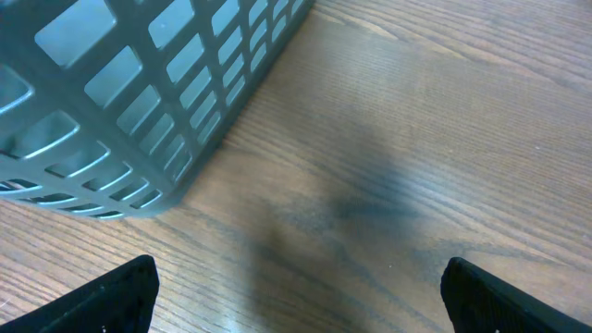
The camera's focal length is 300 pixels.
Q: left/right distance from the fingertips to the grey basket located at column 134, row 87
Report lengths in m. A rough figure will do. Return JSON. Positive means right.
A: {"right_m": -0.07}
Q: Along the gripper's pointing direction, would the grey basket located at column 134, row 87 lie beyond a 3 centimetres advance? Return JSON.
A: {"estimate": true}
